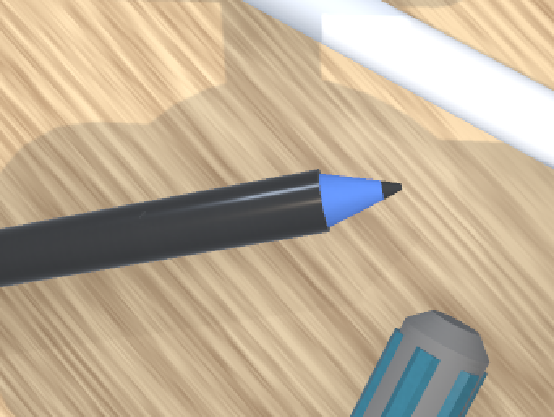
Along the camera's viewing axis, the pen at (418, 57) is 9.1cm out.
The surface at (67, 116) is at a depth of 11.1cm.
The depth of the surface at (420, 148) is 10.0cm.
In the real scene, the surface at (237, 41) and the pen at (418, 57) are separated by 3.2cm, point to point.
